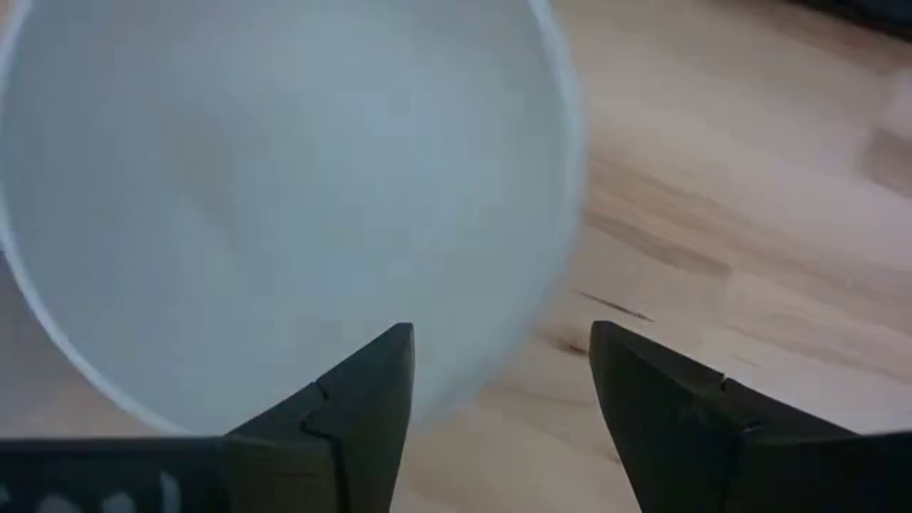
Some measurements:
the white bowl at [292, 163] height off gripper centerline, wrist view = 27mm up
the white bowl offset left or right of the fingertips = 75mm left
